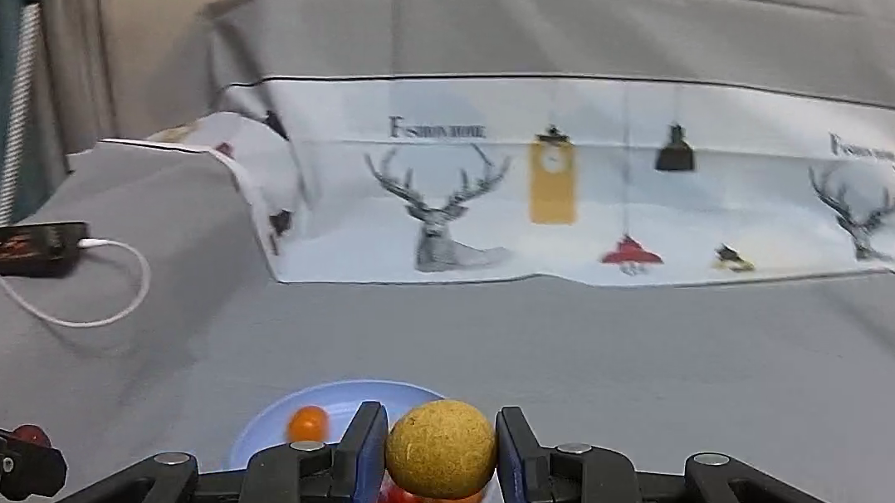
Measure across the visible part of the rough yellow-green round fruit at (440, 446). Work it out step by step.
Real size ≈ 2.1 cm
Endpoints: (440, 400), (440, 498)
Size in the image = 498 - 400 = 98 px
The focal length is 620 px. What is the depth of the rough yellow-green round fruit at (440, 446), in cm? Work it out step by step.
Distance = focal length × real size / size in the image = 620 × 2.1 / 98 = 13.3 cm
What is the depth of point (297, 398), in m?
0.51
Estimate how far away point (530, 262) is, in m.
0.78
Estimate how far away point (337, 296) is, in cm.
72.0
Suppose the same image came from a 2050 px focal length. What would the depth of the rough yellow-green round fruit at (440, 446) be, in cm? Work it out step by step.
Distance = focal length × real size / size in the image = 2050 × 2.1 / 98 = 43.9 cm
